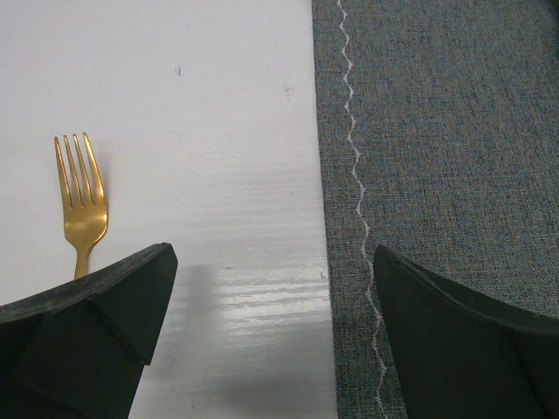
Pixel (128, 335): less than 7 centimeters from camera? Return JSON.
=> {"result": false}
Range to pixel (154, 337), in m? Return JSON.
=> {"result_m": 0.130}
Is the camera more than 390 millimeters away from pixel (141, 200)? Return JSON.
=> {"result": false}
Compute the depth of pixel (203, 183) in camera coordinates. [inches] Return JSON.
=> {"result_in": 8.0}
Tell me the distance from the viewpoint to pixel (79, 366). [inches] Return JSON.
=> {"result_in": 3.3}
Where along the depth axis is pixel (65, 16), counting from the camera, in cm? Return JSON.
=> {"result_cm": 25.6}
